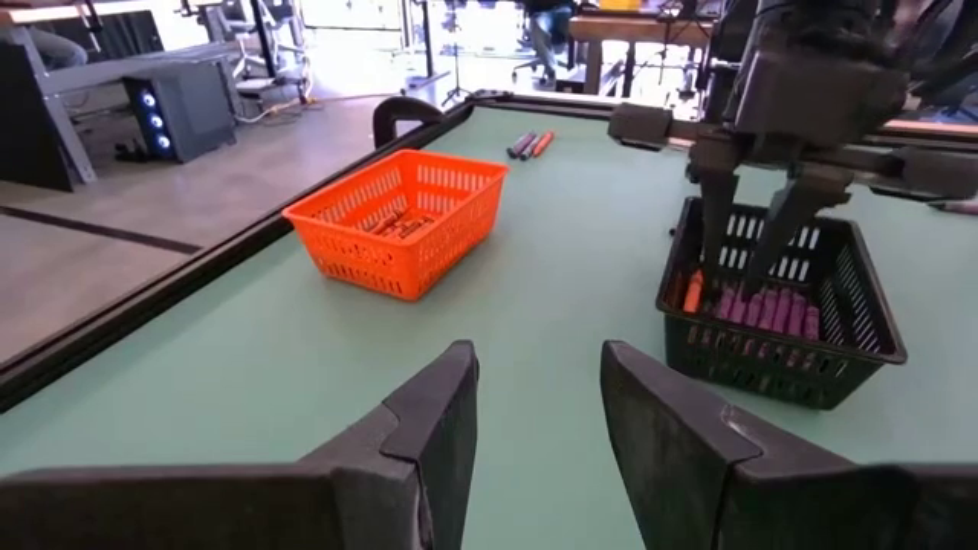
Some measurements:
Seen through the front of a slide of this image, which side holds the purple crayon seen at [813, 313], left or right?
Answer:
Right
Which side border of the image, left or right, has more space between it and the black bin seen at [803, 372]?
Answer:
Left
Is there more horizontal room between the pink-purple crayon seen at [783, 310] and the right edge of the photo than between it and the left edge?
Answer:
No
